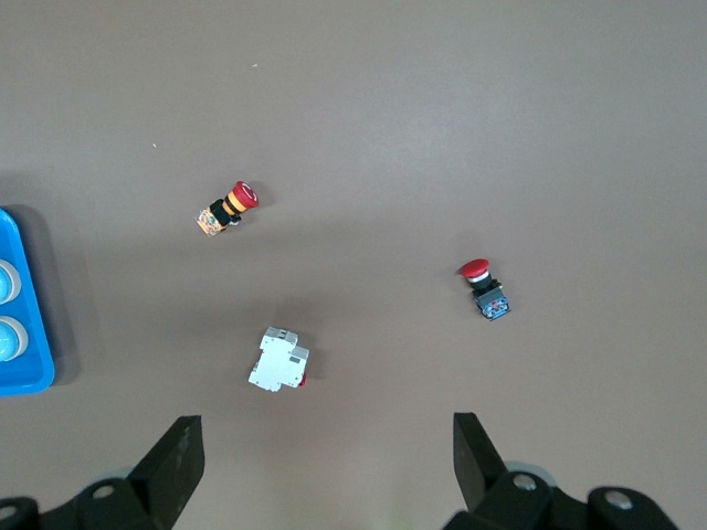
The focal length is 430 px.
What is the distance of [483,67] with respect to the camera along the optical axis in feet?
1.74

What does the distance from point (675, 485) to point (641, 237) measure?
0.39m

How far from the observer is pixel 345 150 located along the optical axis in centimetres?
55.4

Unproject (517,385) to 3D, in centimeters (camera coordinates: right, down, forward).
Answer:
(23.4, 17.3, 61.7)

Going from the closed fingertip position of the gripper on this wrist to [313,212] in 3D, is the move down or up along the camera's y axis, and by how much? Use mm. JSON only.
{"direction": "up", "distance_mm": 132}

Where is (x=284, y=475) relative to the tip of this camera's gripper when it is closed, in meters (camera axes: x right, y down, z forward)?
(-0.099, 0.262, 0.490)

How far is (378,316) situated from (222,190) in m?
0.27

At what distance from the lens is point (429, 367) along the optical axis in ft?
2.01

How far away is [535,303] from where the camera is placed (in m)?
0.59

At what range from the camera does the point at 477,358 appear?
0.61 metres

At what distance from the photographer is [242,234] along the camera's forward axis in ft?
1.90

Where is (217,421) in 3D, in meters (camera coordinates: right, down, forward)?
(-0.208, 0.232, 0.638)

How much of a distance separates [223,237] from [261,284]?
0.08 meters

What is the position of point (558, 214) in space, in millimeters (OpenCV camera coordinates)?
(270, -69, 567)

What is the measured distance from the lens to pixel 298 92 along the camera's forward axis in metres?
0.54

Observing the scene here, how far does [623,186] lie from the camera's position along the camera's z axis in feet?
1.83

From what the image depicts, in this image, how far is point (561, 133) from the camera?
0.55 m

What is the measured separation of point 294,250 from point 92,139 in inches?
11.84

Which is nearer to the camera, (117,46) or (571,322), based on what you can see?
(117,46)

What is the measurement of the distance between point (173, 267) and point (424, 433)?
0.43 metres

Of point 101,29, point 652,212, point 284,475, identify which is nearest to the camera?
point 101,29

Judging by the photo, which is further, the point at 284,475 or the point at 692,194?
the point at 284,475

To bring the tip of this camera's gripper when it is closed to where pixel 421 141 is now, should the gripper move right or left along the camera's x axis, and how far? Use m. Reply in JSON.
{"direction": "right", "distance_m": 0.095}

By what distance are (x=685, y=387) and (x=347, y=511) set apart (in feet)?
1.76

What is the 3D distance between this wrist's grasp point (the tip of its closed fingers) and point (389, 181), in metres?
0.44

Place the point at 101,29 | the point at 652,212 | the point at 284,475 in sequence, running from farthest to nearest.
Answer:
the point at 284,475, the point at 652,212, the point at 101,29
